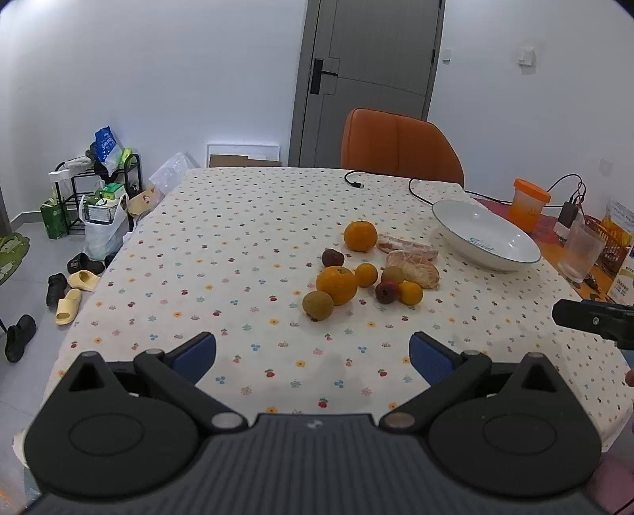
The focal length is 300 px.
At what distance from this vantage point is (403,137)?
86.3cm

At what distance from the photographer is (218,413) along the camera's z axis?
0.202 ft

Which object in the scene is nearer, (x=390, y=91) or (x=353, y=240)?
(x=353, y=240)

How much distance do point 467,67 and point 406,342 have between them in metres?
1.721

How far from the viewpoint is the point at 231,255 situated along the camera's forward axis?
33.8 cm

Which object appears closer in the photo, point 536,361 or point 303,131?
point 536,361

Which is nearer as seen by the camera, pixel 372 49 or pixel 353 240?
pixel 353 240

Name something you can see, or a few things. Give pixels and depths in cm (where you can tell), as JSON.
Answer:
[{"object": "orange chair", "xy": [400, 147], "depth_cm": 87.1}, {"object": "empty white bowl", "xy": [487, 237], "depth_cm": 47.0}, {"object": "black cable", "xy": [357, 185]}, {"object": "flower-print cloth", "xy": [238, 246], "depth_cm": 35.6}, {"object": "rack", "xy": [65, 203], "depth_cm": 150.9}]

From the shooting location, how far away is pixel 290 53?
4.680ft

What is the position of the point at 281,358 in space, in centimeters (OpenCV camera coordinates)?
(-2.6, 7.5, 22.7)

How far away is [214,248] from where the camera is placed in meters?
0.344

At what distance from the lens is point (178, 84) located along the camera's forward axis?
1410 mm

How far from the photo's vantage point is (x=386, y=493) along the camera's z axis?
0.126 ft

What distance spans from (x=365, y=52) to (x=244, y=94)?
789mm

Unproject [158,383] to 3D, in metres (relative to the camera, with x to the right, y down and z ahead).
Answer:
(-0.045, 0.034, 0.071)

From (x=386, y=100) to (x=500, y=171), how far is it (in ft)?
2.952

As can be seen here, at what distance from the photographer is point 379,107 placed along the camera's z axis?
1.674 m

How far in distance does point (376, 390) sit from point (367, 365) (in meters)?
0.026
